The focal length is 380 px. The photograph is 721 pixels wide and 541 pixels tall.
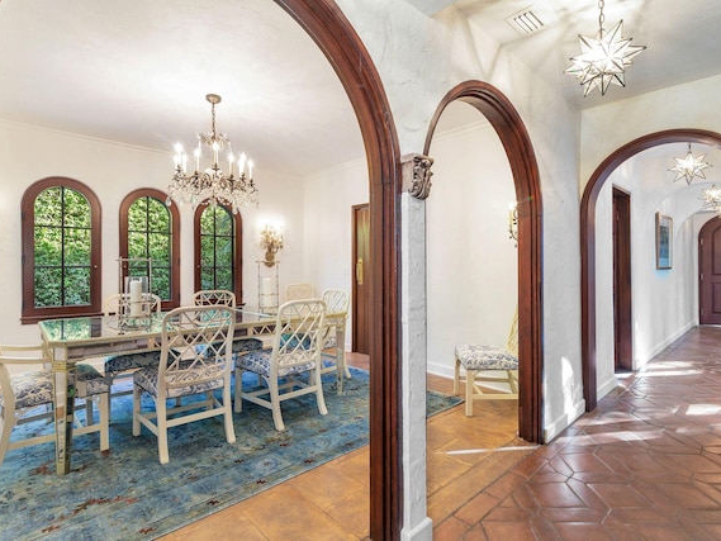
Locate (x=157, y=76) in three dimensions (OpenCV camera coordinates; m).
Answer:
(-1.53, -1.47, 2.91)

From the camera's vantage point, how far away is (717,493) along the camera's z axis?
6.93 feet

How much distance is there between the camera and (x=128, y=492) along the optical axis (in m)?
2.10

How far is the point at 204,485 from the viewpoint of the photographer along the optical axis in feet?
7.08

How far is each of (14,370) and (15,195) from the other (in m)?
1.80

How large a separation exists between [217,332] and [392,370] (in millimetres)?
1481

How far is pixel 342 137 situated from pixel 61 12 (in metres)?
2.69

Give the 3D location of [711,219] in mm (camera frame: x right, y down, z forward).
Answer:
(7725, -1114, 8440)

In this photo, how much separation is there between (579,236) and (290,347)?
2.76m

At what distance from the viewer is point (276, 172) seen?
232 inches

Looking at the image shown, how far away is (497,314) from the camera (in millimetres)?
3849

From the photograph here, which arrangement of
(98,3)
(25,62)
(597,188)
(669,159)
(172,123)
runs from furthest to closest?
(669,159), (172,123), (597,188), (25,62), (98,3)

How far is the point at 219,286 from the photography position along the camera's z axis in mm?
5339

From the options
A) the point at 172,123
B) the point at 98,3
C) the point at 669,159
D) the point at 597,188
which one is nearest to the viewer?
the point at 98,3

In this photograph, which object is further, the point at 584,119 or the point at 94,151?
the point at 94,151

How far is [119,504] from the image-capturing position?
199 cm

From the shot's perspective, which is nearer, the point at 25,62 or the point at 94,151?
the point at 25,62

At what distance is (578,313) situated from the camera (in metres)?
3.20

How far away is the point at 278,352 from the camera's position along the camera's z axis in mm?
2989

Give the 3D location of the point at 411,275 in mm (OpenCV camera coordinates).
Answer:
(226, 23, 1713)

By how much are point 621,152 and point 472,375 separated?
2182mm

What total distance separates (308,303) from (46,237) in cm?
323
